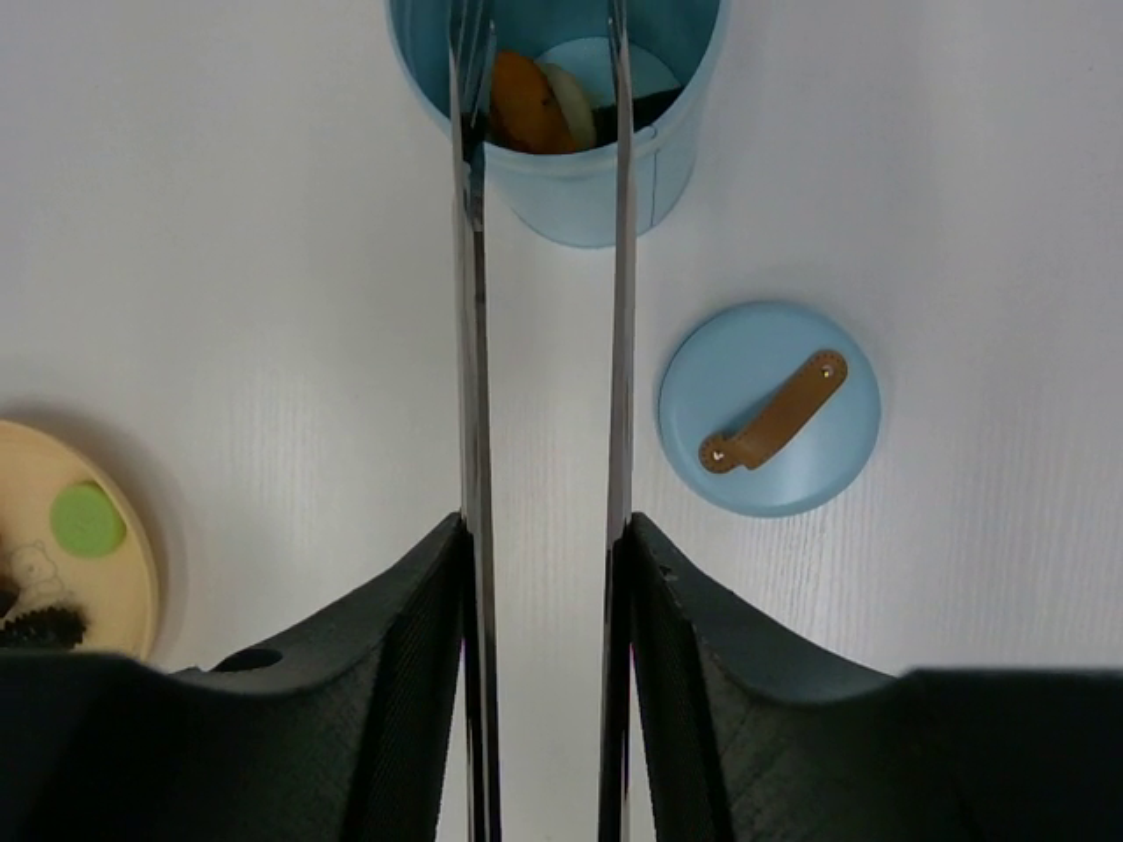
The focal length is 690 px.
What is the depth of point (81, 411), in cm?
40.3
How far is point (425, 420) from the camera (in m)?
0.379
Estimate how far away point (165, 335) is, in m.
0.393
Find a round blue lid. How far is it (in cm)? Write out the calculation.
Pixel: (730, 369)
Opposite edges: (658, 409), (879, 409)
Span in pixels = 879 - 658 = 221 px
Actual span ≈ 10.7 cm
Depth = focal length * actual span / span in pixels = 690 * 10.7 / 221 = 33.4 cm
